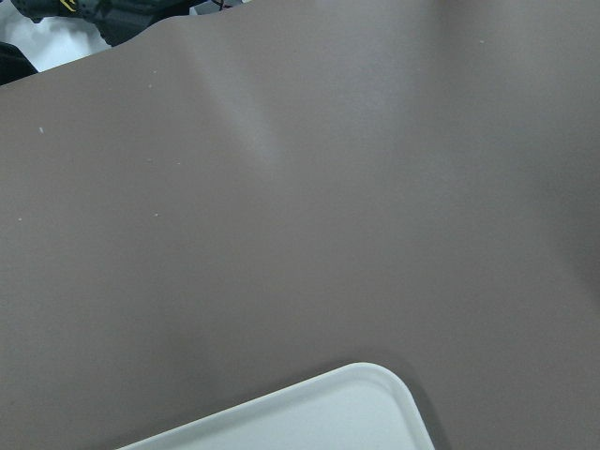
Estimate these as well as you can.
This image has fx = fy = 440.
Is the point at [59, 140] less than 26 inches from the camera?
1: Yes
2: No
1
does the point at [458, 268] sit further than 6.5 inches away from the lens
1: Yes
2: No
1
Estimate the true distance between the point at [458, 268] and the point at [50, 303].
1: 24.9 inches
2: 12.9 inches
2
